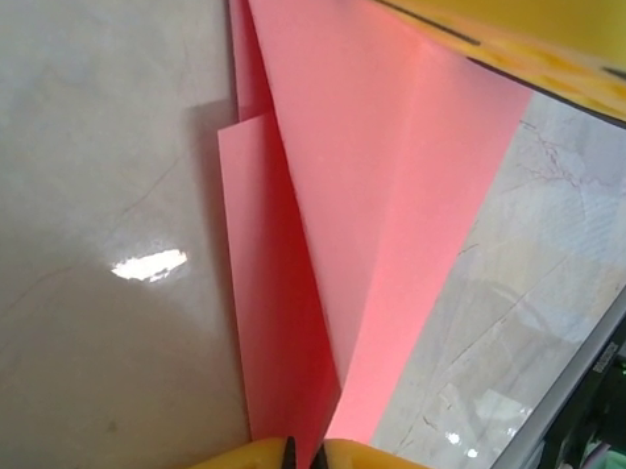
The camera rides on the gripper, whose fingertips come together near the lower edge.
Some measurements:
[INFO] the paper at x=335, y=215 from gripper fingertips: 45 mm
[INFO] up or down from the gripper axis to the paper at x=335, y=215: up
